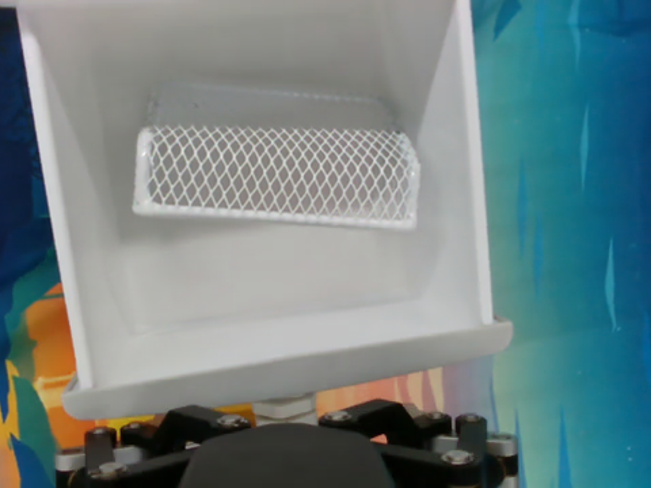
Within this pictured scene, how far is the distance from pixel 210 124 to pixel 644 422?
38.8cm

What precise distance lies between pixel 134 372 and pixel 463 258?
0.134 m

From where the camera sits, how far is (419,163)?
0.900 ft

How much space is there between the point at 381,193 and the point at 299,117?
0.053 m

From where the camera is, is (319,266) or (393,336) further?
(319,266)

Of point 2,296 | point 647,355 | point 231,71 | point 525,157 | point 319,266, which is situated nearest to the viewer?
point 231,71

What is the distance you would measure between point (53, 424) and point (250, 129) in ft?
0.831

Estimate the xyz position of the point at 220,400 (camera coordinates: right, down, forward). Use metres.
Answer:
(-0.037, 0.055, 0.215)

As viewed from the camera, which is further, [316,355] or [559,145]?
[559,145]

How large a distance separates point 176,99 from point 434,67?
109 millimetres

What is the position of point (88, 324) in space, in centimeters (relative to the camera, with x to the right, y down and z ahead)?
(-8.5, 2.9, 21.6)

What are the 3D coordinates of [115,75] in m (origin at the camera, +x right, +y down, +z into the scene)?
(-0.091, -0.074, 0.264)

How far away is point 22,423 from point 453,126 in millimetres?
318

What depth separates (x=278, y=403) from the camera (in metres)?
0.231

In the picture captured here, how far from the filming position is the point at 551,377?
17.34 inches

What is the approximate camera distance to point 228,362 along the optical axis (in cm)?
22.0

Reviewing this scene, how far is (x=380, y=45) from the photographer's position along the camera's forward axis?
0.954 feet

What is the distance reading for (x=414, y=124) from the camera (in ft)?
0.903

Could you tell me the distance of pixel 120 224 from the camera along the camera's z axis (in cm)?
28.4

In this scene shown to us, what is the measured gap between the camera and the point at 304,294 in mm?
309

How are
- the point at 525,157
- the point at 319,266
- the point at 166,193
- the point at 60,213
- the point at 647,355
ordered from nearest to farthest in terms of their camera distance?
the point at 60,213, the point at 166,193, the point at 319,266, the point at 525,157, the point at 647,355

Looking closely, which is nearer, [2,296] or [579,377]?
[2,296]

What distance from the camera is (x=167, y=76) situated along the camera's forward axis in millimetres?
273
